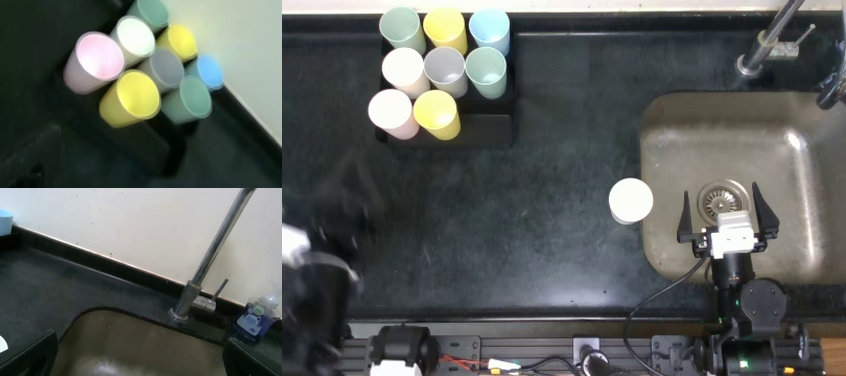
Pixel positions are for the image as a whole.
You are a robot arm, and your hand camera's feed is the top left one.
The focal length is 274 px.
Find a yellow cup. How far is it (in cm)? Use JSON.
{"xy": [130, 98], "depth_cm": 40.9}
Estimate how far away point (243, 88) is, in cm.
62.0
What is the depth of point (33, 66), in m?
0.41
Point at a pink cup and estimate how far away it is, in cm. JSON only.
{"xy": [95, 61], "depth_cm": 41.4}
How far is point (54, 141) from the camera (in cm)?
9.6
